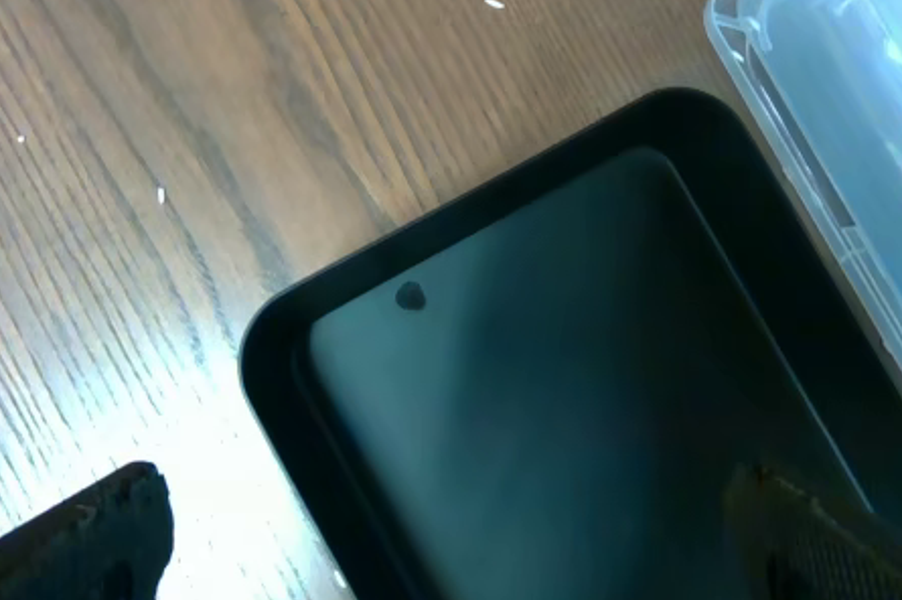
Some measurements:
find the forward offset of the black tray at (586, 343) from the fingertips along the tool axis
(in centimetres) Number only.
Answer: 14.5
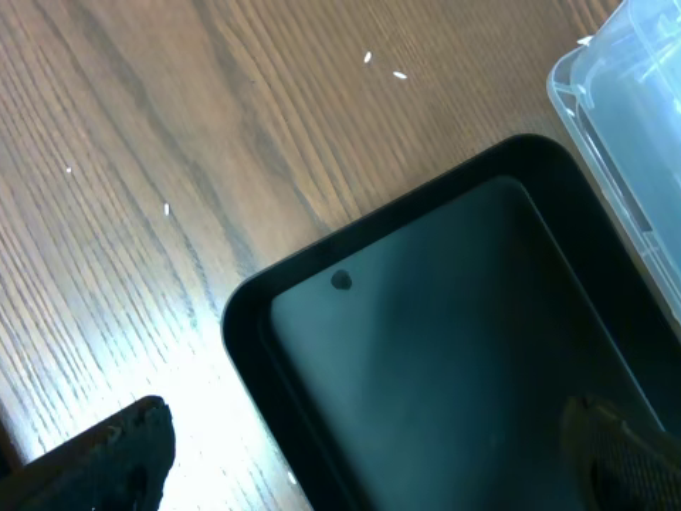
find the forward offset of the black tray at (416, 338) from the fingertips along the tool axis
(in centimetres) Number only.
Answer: 13.6
